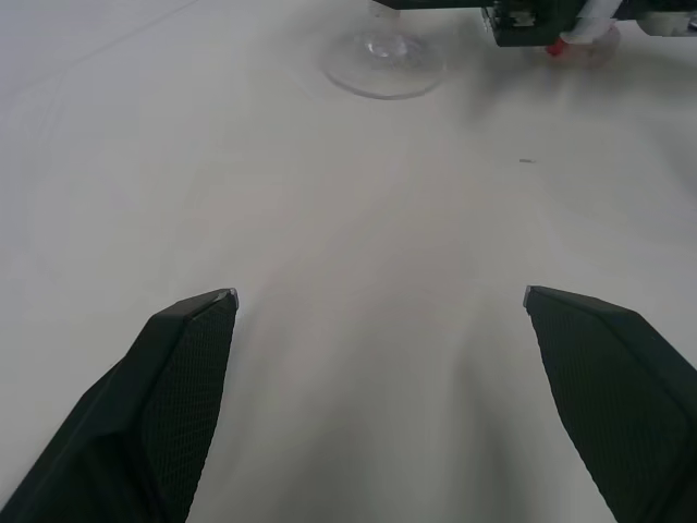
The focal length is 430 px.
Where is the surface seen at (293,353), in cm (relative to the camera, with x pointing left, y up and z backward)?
(1.7, -2.8, -13.6)

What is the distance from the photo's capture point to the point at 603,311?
7.7 centimetres

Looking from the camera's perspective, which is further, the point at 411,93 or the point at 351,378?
the point at 411,93

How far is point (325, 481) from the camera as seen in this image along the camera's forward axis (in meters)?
0.115

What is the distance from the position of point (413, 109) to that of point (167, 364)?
0.632 ft

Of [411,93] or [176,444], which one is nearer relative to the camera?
[176,444]

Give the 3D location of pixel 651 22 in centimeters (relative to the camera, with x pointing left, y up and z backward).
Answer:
(-14.9, 11.9, -20.9)

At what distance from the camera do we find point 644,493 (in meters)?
0.063

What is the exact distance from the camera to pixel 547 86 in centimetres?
24.0

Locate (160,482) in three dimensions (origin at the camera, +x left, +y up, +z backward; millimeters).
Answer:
(27, -31, -61)

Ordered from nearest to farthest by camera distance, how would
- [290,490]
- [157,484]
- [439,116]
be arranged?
[157,484]
[290,490]
[439,116]

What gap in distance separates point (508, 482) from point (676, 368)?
70 millimetres

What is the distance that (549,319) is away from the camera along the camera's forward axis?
0.301 ft

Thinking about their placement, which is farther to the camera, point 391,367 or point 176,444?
point 391,367

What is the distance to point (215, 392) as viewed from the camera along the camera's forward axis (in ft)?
0.270

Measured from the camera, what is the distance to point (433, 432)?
4.94 inches

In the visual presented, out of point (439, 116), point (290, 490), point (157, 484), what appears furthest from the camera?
point (439, 116)

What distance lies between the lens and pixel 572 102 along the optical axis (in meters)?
0.232

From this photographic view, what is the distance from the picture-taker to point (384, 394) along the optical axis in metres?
0.131

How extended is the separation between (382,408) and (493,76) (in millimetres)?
202

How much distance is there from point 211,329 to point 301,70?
7.75 inches

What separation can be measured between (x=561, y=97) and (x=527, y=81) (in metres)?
0.021
